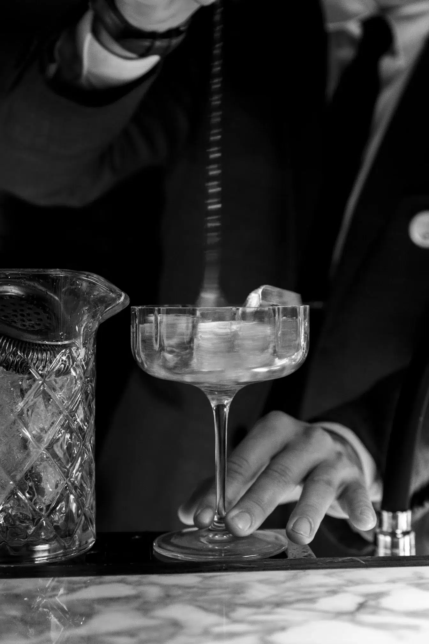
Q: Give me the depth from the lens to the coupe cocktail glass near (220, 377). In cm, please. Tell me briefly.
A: 61.0 centimetres from the camera.
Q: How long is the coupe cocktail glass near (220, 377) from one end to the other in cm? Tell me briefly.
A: Somewhere around 14.5 centimetres.
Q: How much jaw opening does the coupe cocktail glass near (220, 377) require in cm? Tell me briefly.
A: Maybe 9.2 centimetres.
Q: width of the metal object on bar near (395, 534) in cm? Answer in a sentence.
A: It measures about 2.7 centimetres.
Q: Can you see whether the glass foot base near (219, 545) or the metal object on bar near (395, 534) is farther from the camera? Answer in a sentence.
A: It's the metal object on bar.
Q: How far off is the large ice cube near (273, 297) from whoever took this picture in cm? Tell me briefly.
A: Maybe 72.4 centimetres.
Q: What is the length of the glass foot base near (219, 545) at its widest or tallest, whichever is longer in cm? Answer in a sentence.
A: It's 8.0 centimetres long.
